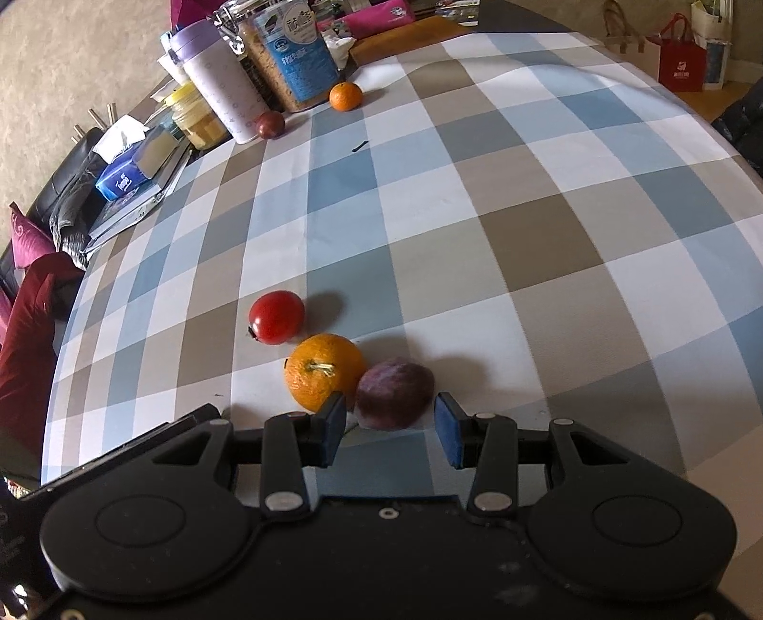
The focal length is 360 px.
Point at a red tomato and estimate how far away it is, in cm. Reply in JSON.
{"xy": [276, 315], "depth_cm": 20.9}
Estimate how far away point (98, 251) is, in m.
0.47
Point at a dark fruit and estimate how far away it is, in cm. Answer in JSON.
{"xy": [396, 390], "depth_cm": 15.6}
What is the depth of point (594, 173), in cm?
21.4
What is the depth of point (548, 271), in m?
0.19
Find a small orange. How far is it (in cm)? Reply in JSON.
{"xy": [345, 95], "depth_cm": 34.1}
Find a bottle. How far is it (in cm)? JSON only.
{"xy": [213, 67], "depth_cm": 31.3}
